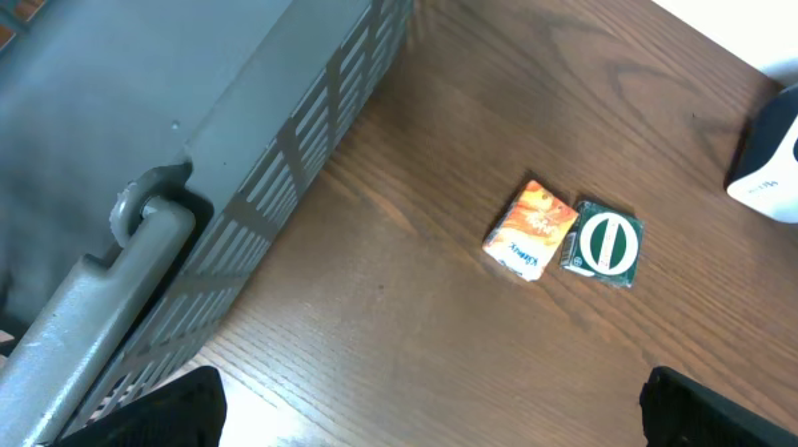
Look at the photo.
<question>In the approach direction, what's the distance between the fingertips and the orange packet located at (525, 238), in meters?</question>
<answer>About 0.262m, forward only.</answer>
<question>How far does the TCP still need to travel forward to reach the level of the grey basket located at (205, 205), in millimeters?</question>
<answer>Approximately 87mm.</answer>
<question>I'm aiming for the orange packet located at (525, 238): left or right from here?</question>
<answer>Right, judging by the image.</answer>
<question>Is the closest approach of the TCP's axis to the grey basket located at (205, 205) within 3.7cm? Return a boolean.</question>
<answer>False</answer>
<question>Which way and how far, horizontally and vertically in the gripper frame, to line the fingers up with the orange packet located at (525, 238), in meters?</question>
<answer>Move 0.082m to the right and 0.089m down.</answer>
